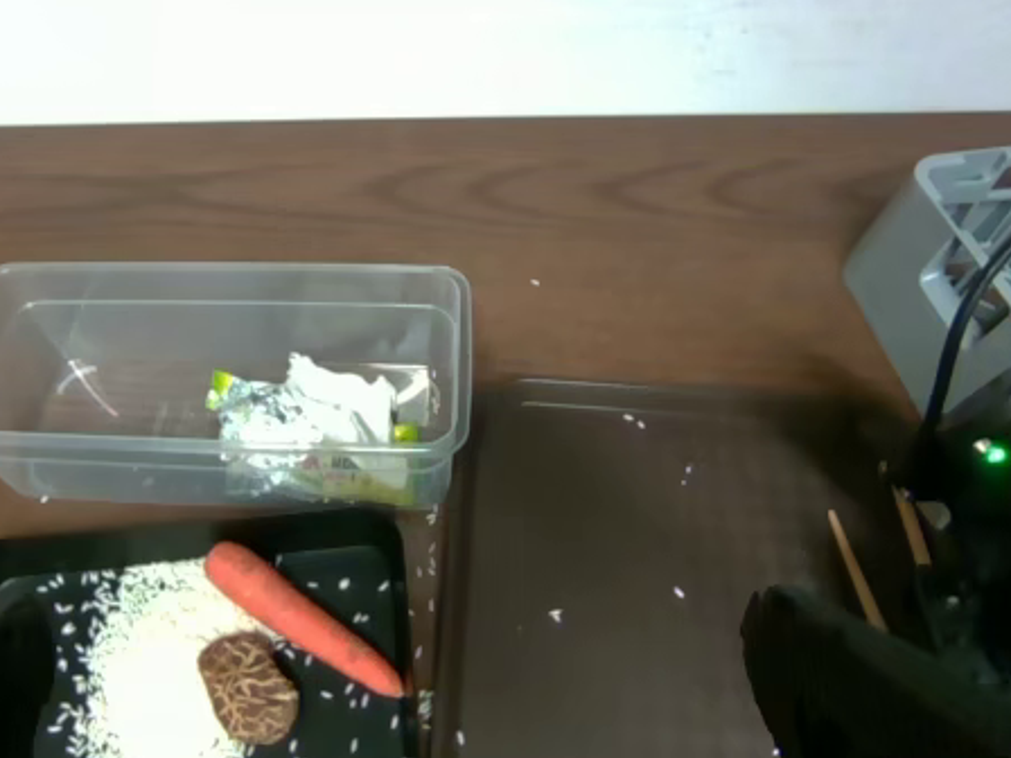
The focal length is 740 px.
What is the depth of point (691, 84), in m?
0.65
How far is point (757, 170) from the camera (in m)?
0.63
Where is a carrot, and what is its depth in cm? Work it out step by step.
Position in the image: (242, 574)
Edge pixels: (210, 551), (392, 696)
Size in pixels = √((392 - 210)² + (696 - 551)²) = 233 px
Real size ≈ 13.2 cm
Distance = focal length · real size / size in pixels = 740 · 13.2 / 233 = 41.9 cm
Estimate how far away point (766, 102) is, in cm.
66.5
